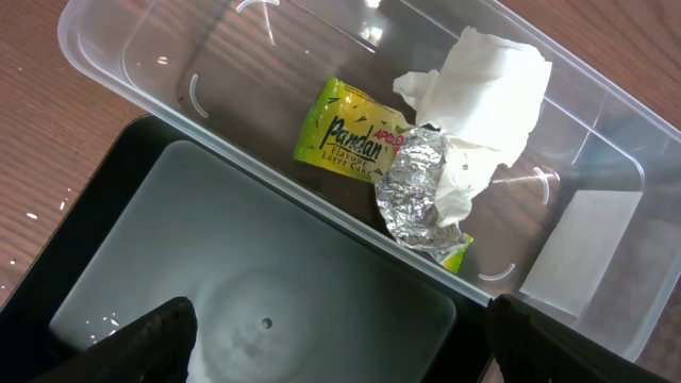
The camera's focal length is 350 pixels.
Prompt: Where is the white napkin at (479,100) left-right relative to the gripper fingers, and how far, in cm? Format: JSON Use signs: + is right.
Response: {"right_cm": 8.0}

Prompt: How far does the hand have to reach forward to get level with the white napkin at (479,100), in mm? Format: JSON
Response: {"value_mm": 133}

